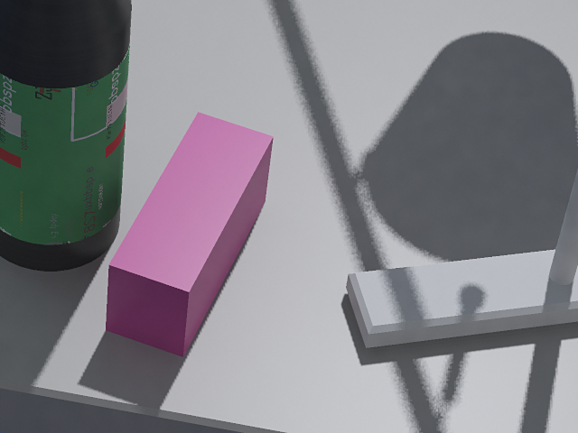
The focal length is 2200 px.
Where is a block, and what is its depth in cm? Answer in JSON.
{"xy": [188, 234], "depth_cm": 79.6}
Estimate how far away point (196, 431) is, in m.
0.79
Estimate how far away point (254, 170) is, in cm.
82.1
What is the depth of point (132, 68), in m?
0.91
